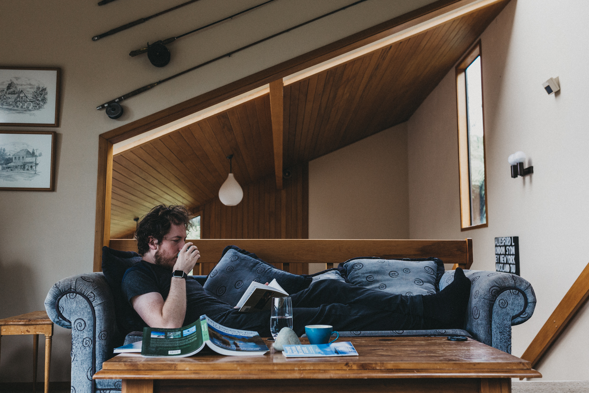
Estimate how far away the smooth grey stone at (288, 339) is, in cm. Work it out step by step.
Edge pixels: (272, 346), (297, 337)
Real size ≈ 8.3 cm
Size in the image = √((297 − 272)² + (346 − 337)²) = 27 px
Focal length ≈ 440 px
Distance = focal length × real size ÷ size in the image = 440 × 8.3 ÷ 27 = 135.3 cm
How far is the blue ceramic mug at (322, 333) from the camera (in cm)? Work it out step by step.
Edge pixels: (306, 335), (339, 333)
Real size ≈ 10.4 cm
Size in the image = √((339 − 306)² + (335 − 333)²) = 33 px
Distance = focal length × real size ÷ size in the image = 440 × 10.4 ÷ 33 = 138.7 cm
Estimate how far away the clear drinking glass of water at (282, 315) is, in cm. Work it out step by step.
Edge pixels: (274, 297), (274, 339)
Real size ≈ 14.2 cm
Size in the image = 339 − 297 = 42 px
Distance = focal length × real size ÷ size in the image = 440 × 14.2 ÷ 42 = 148.8 cm
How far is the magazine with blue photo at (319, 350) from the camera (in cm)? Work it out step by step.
Edge pixels: (282, 352), (355, 349)
Real size ≈ 21.7 cm
Size in the image = √((355 − 282)² + (352 − 349)²) = 73 px
Distance = focal length × real size ÷ size in the image = 440 × 21.7 ÷ 73 = 130.8 cm
